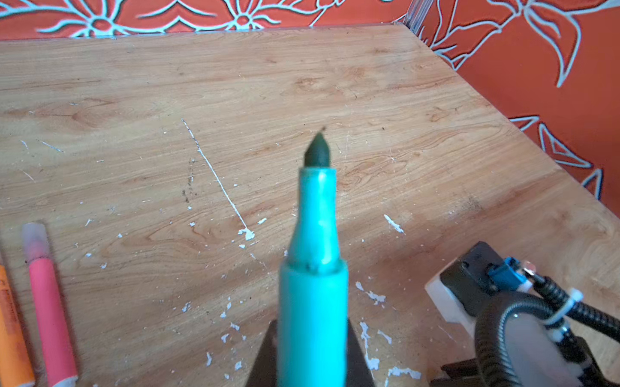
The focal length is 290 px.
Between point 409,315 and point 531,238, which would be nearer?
point 409,315

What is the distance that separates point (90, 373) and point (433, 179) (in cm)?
41.5

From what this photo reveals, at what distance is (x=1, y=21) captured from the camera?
0.367m

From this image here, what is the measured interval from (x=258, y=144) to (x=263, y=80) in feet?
0.432

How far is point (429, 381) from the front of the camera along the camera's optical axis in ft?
0.895

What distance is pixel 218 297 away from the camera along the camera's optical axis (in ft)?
0.869

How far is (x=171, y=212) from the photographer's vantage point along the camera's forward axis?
296 mm

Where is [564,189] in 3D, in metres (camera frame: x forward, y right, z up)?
(0.477, 0.410, 0.008)

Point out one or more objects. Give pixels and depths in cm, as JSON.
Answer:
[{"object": "green pen", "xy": [314, 234], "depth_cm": 5.8}, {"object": "wooden desk", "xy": [286, 78], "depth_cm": 46.2}]

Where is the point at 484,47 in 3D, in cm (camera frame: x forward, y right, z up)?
(62.6, 38.5, 30.4)

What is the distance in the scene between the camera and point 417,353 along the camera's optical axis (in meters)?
0.283

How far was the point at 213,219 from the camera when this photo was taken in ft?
0.995

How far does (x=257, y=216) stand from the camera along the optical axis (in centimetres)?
31.7

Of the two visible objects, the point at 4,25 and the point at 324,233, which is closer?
the point at 324,233

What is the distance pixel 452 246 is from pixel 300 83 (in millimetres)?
313

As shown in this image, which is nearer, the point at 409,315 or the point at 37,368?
the point at 37,368

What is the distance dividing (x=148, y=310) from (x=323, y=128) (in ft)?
0.967

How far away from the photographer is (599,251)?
0.417m
